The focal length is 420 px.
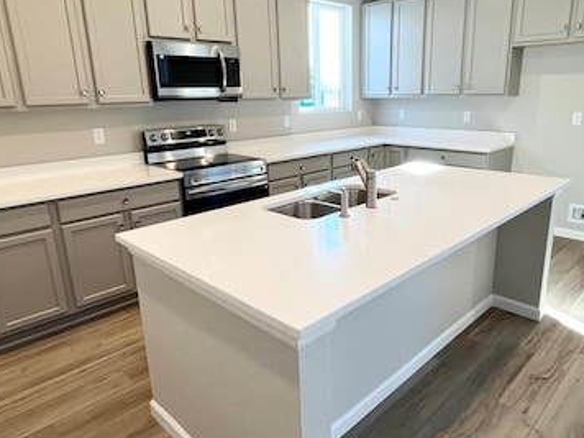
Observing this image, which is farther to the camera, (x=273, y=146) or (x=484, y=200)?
(x=273, y=146)

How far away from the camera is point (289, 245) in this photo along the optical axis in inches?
60.6

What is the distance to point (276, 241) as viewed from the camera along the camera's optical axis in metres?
1.58

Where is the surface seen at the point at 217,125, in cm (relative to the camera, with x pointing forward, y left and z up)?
(376, 64, 83)

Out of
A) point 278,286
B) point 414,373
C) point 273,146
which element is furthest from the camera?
point 273,146

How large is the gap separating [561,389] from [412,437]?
0.84 metres

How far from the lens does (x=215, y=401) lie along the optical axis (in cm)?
157

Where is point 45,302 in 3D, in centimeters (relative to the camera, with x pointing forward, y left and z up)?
(262, 145, -49)

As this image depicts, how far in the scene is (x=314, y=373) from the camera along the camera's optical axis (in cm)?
118

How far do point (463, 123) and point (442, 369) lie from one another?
10.3 ft

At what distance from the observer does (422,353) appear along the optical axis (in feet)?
7.27

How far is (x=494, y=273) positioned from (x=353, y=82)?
3002 mm

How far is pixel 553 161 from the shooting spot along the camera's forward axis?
3.95 meters

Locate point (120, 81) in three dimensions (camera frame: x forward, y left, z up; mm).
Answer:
(2979, 1166, 953)

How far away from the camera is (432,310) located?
7.30ft

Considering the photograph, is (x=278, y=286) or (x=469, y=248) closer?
(x=278, y=286)

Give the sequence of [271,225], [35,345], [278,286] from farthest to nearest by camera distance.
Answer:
1. [35,345]
2. [271,225]
3. [278,286]

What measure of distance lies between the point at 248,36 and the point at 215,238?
8.20 ft

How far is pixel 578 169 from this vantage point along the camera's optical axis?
382 cm

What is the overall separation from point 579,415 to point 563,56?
3228mm

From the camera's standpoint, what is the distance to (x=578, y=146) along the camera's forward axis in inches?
148

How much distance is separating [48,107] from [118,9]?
806 mm

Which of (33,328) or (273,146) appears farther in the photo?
(273,146)
